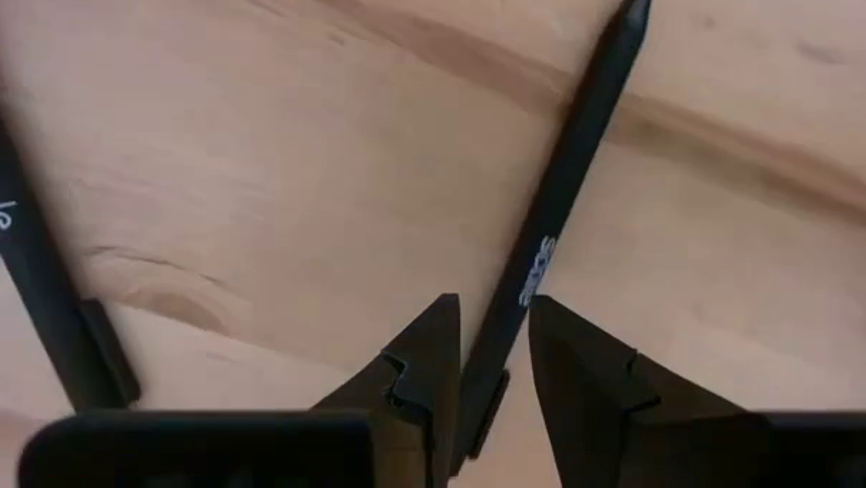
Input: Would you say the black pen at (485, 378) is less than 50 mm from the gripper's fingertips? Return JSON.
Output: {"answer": true}
